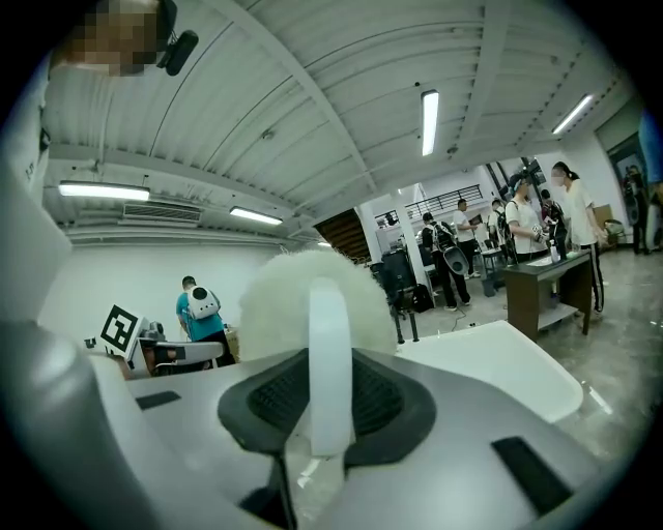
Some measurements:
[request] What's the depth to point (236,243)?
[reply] 323.6 centimeters.
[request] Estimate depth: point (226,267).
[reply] 295.1 centimeters.
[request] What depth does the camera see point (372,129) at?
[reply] 165.2 centimeters.
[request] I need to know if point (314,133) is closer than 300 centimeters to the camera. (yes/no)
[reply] Yes.
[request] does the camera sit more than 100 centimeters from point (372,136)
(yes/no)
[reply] Yes.
